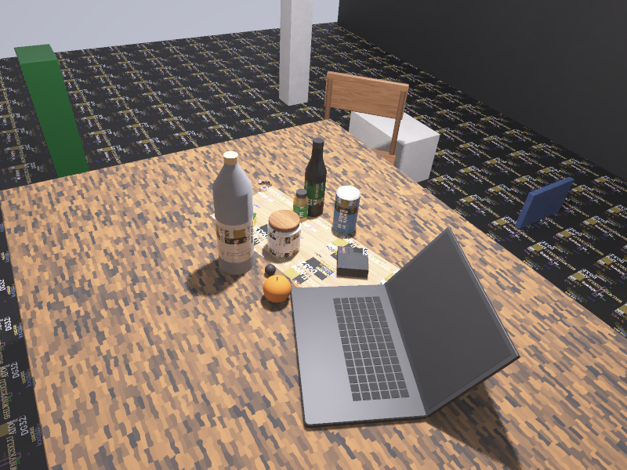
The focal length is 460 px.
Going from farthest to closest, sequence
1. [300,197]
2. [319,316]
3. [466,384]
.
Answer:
1. [300,197]
2. [319,316]
3. [466,384]

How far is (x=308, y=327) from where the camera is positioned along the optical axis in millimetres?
1014

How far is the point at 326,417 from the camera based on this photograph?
0.853m

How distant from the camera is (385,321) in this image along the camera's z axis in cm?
103.9

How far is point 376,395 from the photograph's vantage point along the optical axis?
0.893 m

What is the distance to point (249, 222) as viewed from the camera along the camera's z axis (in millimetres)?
1065

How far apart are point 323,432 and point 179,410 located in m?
0.269

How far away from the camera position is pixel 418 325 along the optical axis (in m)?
0.981

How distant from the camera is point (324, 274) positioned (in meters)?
1.161

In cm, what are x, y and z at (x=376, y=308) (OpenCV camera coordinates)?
(14.6, 16.9, 106.9)

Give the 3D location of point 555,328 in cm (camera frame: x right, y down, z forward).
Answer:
(56.0, 21.7, 107.2)

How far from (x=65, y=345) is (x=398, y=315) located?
2.328 feet

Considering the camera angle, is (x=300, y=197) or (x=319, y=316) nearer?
(x=319, y=316)

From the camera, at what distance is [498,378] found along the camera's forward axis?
957mm

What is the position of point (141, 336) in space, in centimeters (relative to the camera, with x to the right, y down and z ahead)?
(-36.5, 21.5, 98.2)

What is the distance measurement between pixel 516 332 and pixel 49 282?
1.085 meters

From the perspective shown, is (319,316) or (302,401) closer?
(302,401)

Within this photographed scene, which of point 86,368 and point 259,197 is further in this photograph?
point 259,197

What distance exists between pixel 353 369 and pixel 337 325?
11.6 centimetres

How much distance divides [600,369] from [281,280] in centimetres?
71.5

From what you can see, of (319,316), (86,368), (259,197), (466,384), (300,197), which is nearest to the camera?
(466,384)

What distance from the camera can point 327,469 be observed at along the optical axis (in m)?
0.794

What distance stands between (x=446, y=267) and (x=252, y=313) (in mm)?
439
